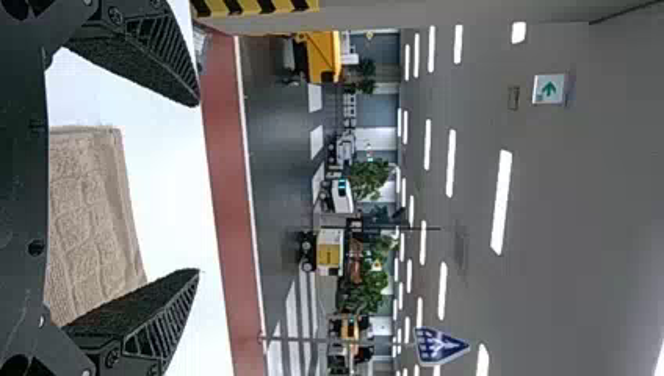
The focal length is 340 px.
**Camera distance of pixel <599, 259>? Roughly is fine.**
238 centimeters.

**Compute the depth of pixel <382, 148> in camera coordinates. Roughly is fine.**
1151 centimeters.

**Next: pixel <68, 174> or pixel <348, 157>, which is closer to the camera?**
Pixel <68, 174>.

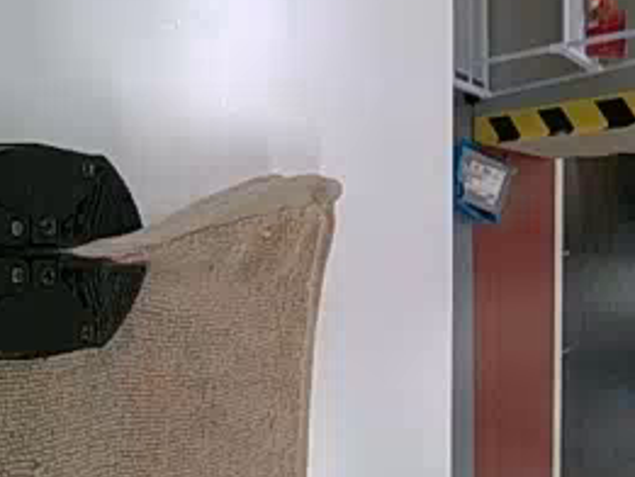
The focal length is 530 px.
**Camera distance of pixel <558, 64>? Roughly is fine.**
176 centimeters.

**Compute the depth of pixel <300, 76> in camera coordinates. Roughly is fine.**
27 centimeters.

**Next: pixel <633, 271> or pixel <380, 290>, which is closer to the camera?**
Pixel <380, 290>.

